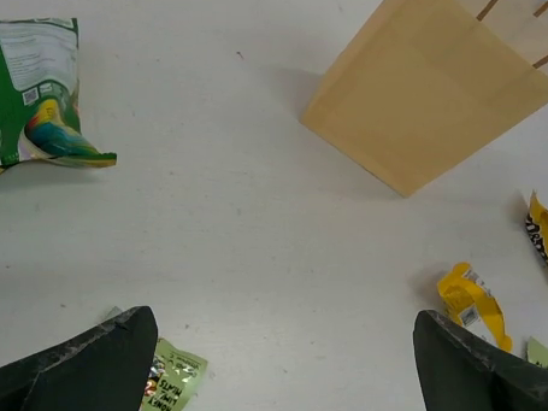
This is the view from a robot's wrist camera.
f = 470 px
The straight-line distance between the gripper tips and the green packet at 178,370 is 24.9 cm.
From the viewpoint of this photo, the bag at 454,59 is 37.2 cm away.
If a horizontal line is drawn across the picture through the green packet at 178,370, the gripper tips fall above it.
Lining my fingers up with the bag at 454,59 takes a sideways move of 12.6 cm to the right.
